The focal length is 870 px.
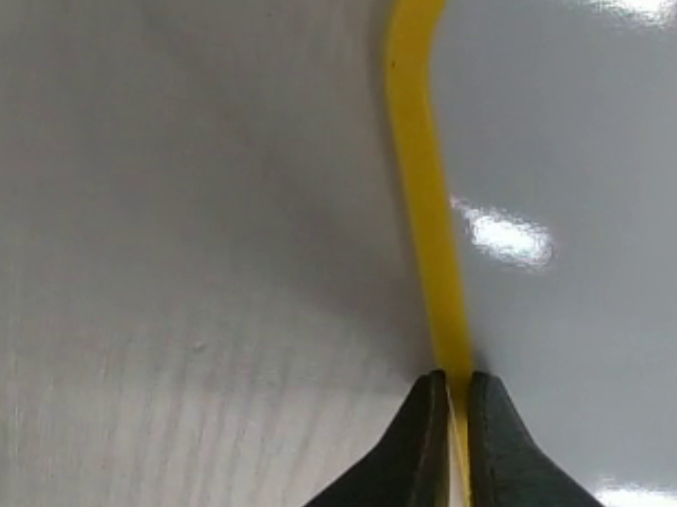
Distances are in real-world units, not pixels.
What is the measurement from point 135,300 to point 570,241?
7.0 cm

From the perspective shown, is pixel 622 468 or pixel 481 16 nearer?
pixel 481 16

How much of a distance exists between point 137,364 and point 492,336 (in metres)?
0.059

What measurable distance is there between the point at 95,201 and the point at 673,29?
3.49 inches

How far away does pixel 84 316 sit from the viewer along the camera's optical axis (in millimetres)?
142

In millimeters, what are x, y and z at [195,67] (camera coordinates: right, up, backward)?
(-19, 25, -124)

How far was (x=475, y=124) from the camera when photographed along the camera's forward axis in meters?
0.130

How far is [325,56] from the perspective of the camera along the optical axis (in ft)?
0.408

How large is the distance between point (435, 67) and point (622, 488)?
0.317 ft

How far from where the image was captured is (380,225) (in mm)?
137

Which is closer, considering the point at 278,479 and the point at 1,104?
the point at 1,104

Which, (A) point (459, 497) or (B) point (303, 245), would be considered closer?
(B) point (303, 245)

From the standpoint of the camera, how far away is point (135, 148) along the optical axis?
129 mm

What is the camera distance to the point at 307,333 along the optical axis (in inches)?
5.76

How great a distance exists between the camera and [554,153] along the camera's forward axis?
133 mm

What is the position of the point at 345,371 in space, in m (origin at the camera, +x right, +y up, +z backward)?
(0.001, -0.020, -0.151)

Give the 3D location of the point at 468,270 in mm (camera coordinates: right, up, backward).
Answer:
(22, -3, -142)

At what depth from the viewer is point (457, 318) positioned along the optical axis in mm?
146

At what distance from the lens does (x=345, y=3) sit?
0.121 meters

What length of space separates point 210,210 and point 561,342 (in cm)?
6.4

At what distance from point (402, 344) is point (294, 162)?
1.49 inches
